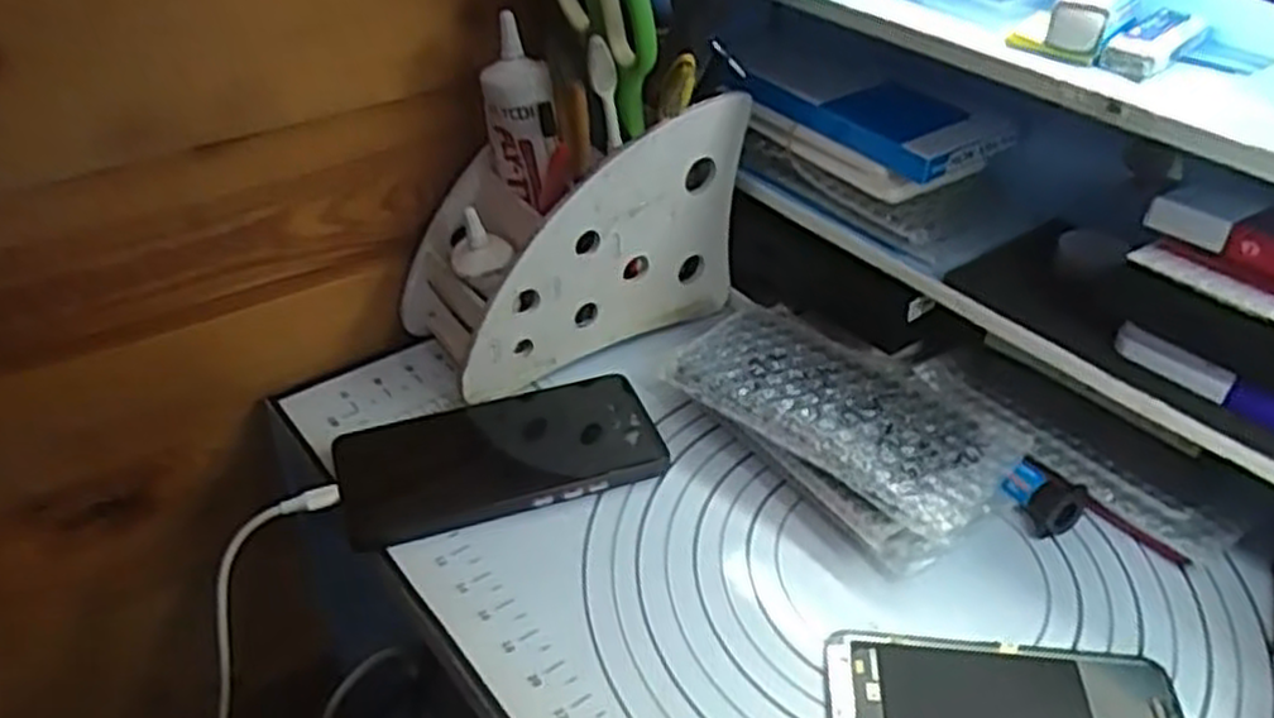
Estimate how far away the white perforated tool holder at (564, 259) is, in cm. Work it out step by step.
Endpoints: (404, 292), (731, 220)
Actual size ≈ 19.3 cm
Size in the image = √((731 - 404)² + (292 - 220)²) = 335 px
Focal length ≈ 960 px
Distance from the camera = focal length × actual size / size in the image = 960 × 19.3 / 335 = 55.3 cm
